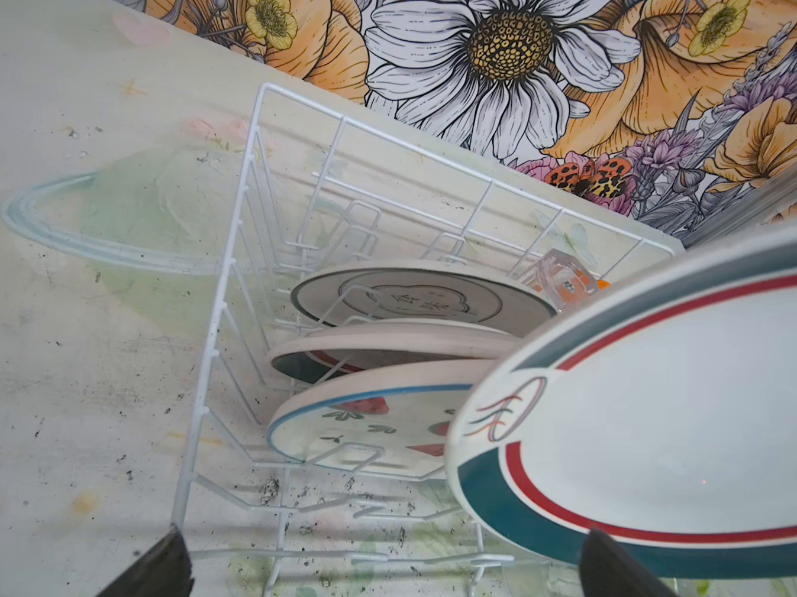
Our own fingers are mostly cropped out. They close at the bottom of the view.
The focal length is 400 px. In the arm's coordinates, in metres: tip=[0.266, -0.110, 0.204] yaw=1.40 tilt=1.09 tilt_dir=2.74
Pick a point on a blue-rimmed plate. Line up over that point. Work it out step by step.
Blue-rimmed plate: at (719, 415)
Spot straight below the gripper: (253, 592)
Offset right in the picture ≈ 0.097 m
Offset up in the picture ≈ 0.036 m
Picture right, in the arm's axes = (cos(yaw), sin(yaw)) = (cos(1.40), sin(1.40)) = (0.170, 0.985)
Picture up, in the arm's axes = (-sin(yaw), cos(yaw)) = (-0.985, 0.170)
Move = offset right · picture right + offset up · picture up = 0.097 · (0.170, 0.985) + 0.036 · (-0.985, 0.170) = (-0.019, 0.102) m
Goal = tip + move = (0.266, -0.110) + (-0.019, 0.102) = (0.247, -0.008) m
Length of the move = √((-0.019)² + 0.102²) = 0.104 m
Lined up before the move (within 0.02 m)? 0.104 ≥ 0.02, so no
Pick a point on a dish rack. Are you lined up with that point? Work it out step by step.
Dish rack: at (356, 211)
Spot straight below the gripper: (253, 592)
Offset right in the picture ≈ 0.051 m
Offset up in the picture ≈ 0.328 m
Picture right, in the arm's axes = (cos(yaw), sin(yaw)) = (cos(1.40), sin(1.40)) = (0.170, 0.985)
Picture up, in the arm's axes = (-sin(yaw), cos(yaw)) = (-0.985, 0.170)
Move = offset right · picture right + offset up · picture up = 0.051 · (0.170, 0.985) + 0.328 · (-0.985, 0.170) = (-0.314, 0.106) m
Goal = tip + move = (0.266, -0.110) + (-0.314, 0.106) = (-0.048, -0.004) m
Length of the move = √((-0.314)² + 0.106²) = 0.331 m
Lined up (within 0.02 m)? 0.331 ≥ 0.02, so no
